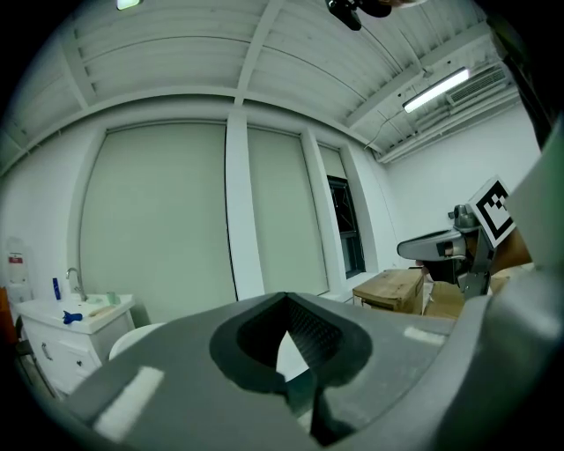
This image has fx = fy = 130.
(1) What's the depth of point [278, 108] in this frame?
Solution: Depth: 132.5 cm.
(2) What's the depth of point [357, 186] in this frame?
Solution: Depth: 180.1 cm.
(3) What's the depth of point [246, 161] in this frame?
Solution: Depth: 109.7 cm.
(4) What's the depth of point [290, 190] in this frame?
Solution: Depth: 139.6 cm.
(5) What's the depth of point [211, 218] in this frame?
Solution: Depth: 99.0 cm.
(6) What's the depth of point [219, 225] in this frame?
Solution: Depth: 100.9 cm.
